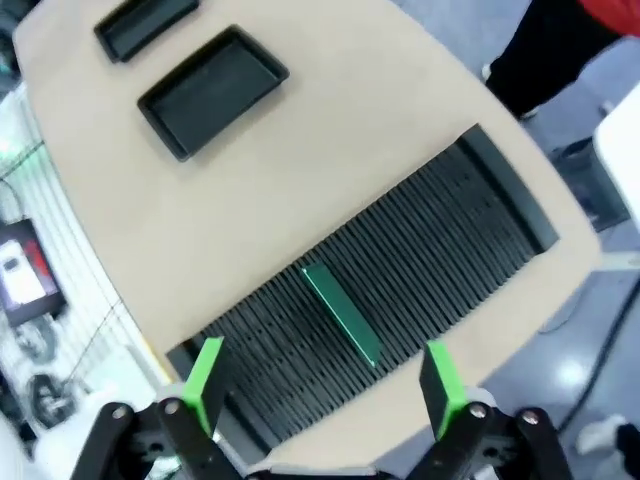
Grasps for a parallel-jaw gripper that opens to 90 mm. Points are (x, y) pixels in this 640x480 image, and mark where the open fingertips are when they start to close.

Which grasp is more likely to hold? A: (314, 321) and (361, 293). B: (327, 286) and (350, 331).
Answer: A

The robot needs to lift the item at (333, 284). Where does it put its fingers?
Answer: [[337, 347], [348, 275]]

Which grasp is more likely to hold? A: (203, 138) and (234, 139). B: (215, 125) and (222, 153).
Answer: B

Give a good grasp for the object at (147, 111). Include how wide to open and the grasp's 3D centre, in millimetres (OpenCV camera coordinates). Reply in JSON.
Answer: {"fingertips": [[233, 107], [237, 142]], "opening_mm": 54, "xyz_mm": [-115, -170, 456]}

